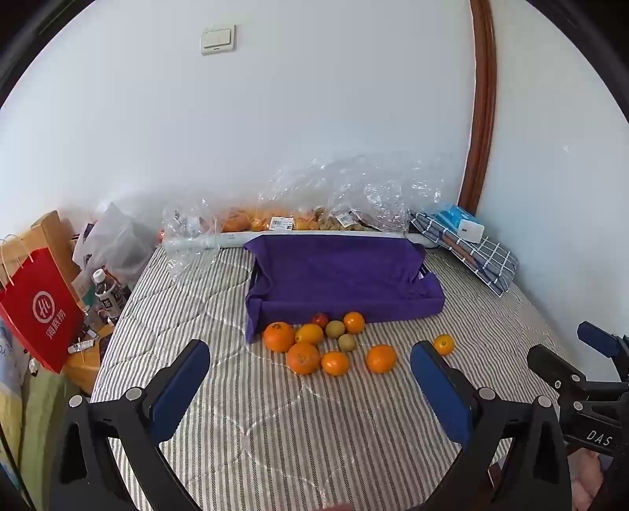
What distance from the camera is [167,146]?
1.626ft

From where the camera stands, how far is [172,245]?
42.0 cm

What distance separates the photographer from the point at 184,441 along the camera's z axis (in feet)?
0.660

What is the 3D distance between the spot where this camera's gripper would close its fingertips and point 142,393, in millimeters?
91

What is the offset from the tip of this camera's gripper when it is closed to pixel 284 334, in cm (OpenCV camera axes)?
(-3.4, 4.7, 17.9)

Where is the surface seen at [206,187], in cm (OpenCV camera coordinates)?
(-28.3, -23.0, 58.4)

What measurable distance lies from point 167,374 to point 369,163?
2.218 ft

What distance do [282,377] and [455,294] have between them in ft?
1.230

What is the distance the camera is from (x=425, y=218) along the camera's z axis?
21.39 inches

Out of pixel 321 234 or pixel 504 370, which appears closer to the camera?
pixel 504 370

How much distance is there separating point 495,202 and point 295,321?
0.733 metres

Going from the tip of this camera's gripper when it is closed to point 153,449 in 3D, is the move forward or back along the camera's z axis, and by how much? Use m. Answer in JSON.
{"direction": "back", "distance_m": 0.089}

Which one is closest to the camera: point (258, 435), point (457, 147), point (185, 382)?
point (185, 382)

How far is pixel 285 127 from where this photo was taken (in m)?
0.532

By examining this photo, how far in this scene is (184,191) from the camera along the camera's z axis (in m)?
0.577

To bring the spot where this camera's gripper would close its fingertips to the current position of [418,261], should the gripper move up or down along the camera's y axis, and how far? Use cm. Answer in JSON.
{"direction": "up", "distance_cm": 5.6}

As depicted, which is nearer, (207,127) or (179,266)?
(179,266)

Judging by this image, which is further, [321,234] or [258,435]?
[321,234]

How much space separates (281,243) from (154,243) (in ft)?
1.414

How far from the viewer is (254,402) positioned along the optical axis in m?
0.257

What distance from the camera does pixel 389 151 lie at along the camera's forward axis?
60.5 cm

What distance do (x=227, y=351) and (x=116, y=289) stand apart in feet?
1.108

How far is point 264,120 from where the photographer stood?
51.3cm

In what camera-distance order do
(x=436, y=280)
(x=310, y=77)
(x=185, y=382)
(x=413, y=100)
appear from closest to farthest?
(x=185, y=382), (x=436, y=280), (x=310, y=77), (x=413, y=100)

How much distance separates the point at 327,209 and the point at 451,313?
0.379m

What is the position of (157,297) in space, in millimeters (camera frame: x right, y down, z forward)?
(-287, 47, 388)

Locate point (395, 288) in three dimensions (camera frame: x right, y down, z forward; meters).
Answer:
(0.155, 0.029, 0.423)
